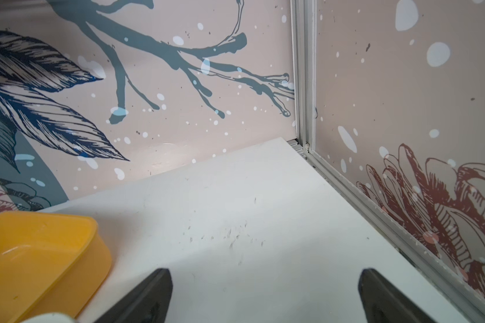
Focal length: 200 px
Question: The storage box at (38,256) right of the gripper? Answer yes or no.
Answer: No.

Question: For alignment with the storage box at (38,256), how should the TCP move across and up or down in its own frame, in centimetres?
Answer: The alignment correction needed for the storage box at (38,256) in the gripper's own frame is 36.2 cm left and 17.2 cm down.

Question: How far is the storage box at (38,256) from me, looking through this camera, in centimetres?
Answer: From the lens, the storage box at (38,256) is about 31.2 cm away.

